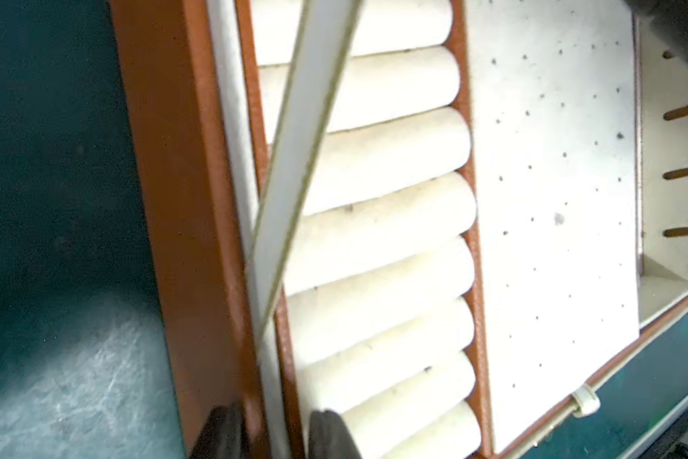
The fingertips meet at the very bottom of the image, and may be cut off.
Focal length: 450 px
Q1. Sighting down the gripper, is the box at column 133, row 70 within 40 mm of that line? Answer yes or no.
A1. No.

Q2. Find the distance between the box at column 133, row 70 and the camera. In mm, please.
A2. 109 mm.

